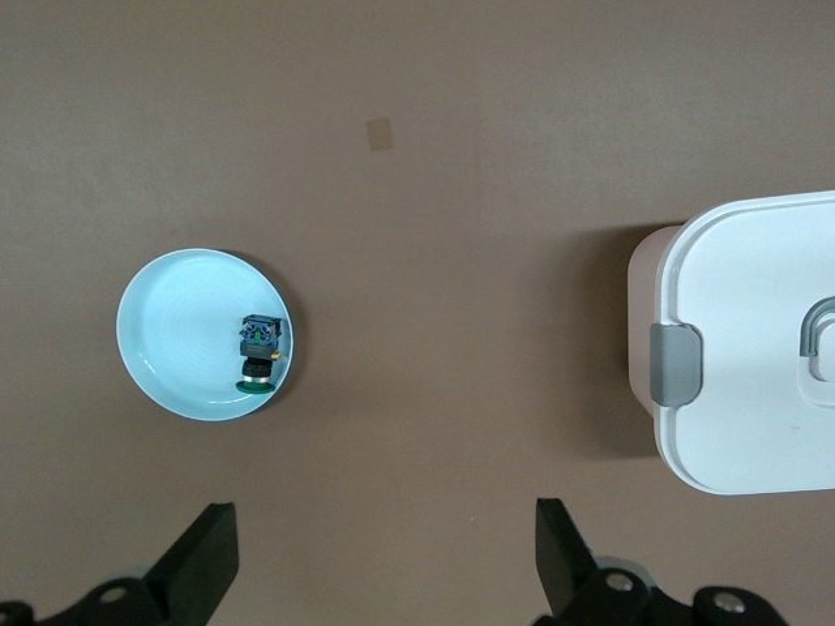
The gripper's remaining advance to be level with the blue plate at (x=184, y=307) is 37.4 cm.
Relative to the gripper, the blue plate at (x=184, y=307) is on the left.
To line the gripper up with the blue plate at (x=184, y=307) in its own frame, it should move 24.1 cm to the left and 4.2 cm up.
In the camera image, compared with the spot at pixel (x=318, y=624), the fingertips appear higher.
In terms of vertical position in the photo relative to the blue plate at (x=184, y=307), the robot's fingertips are further down.
